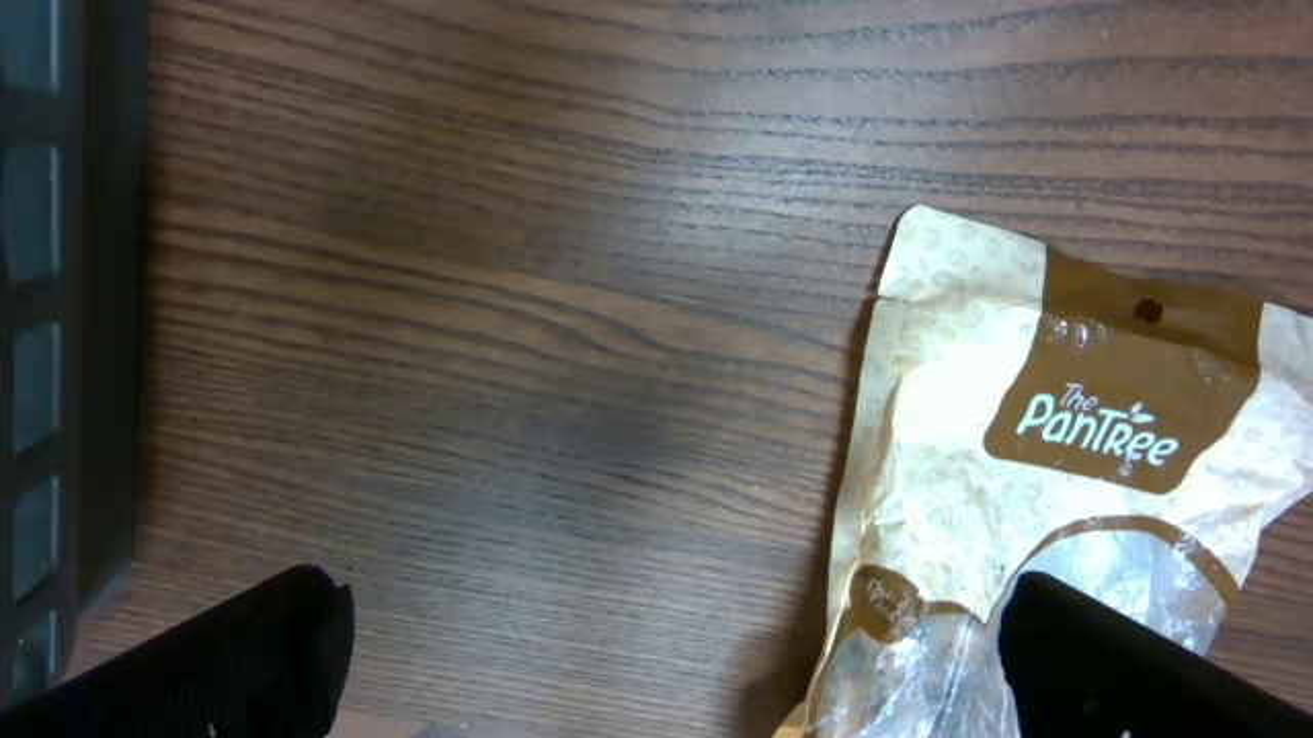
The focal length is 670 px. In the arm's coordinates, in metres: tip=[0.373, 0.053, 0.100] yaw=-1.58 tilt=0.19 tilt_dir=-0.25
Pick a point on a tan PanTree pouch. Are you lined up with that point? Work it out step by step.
Tan PanTree pouch: at (1082, 447)
Spot straight below the gripper: (638, 387)
Gap right in the image ≈ 0.132 m
Gap up in the image ≈ -0.015 m
Image right, in the arm's axes = (cos(yaw), sin(yaw)) = (cos(-1.58), sin(-1.58)) = (-0.009, -1.000)
Image up, in the arm's axes = (-sin(yaw), cos(yaw)) = (1.000, -0.009)
Move = gap right × image right + gap up × image up = 0.132 × (-0.009, -1.000) + (-0.015) × (1.000, -0.009) = (-0.016, -0.132) m
New position = tip + move = (0.373, 0.053) + (-0.016, -0.132) = (0.357, -0.079) m
Distance to move = √((-0.016)² + (-0.132)²) = 0.133 m
Lined up (within 0.02 m)? 0.133 ≥ 0.02, so no
